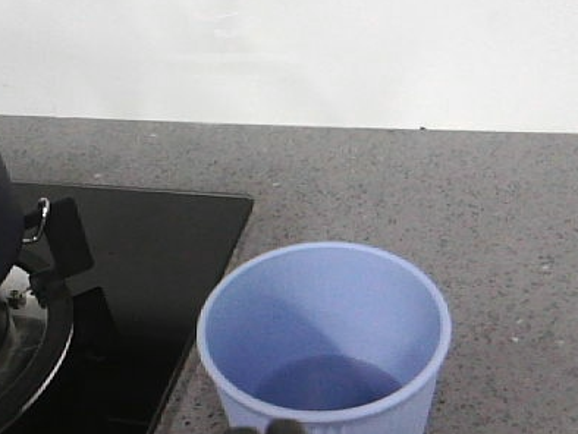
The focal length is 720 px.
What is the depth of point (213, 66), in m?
0.528
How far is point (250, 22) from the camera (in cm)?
49.9
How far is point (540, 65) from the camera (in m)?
0.478
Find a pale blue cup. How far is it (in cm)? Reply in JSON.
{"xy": [324, 335], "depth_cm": 28.6}
